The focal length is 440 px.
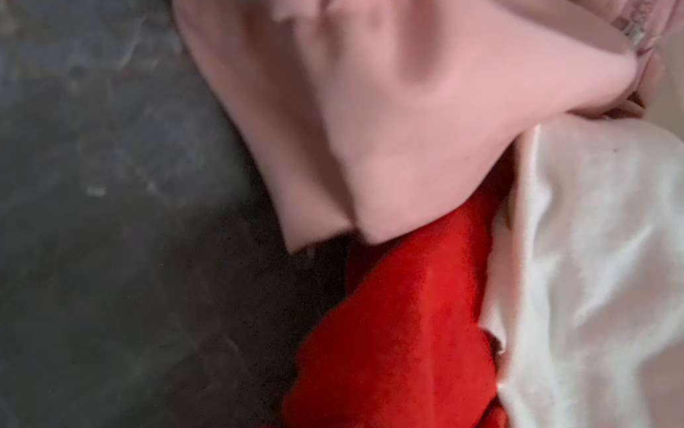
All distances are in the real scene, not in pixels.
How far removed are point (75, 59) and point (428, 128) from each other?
6.4 cm

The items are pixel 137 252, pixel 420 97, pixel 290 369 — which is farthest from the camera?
pixel 290 369

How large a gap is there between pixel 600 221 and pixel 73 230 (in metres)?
0.119

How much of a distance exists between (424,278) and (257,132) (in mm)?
47

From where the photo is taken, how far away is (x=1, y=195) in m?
0.069

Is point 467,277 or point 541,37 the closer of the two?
point 541,37

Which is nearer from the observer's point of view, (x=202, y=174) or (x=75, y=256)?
(x=75, y=256)

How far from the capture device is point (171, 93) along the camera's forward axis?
9.8 centimetres

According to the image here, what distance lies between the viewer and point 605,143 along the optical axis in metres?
0.116

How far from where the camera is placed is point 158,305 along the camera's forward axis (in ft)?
0.280

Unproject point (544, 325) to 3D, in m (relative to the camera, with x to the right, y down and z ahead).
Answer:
(0.056, 0.029, 0.119)

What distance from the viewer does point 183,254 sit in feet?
0.301

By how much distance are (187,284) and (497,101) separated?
6.7 centimetres

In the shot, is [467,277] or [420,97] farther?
[467,277]

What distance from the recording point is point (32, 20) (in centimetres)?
7.9

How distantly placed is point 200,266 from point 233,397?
2.8cm

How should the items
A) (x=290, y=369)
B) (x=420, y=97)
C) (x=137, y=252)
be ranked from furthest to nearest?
1. (x=290, y=369)
2. (x=137, y=252)
3. (x=420, y=97)

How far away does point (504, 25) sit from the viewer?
2.72 inches

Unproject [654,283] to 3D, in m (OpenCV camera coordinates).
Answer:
(0.083, 0.017, 0.114)

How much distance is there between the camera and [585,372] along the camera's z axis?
120mm

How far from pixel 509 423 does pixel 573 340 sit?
0.028 metres

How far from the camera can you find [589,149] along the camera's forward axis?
115mm

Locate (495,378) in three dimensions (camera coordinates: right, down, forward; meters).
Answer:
(0.043, 0.043, 0.120)
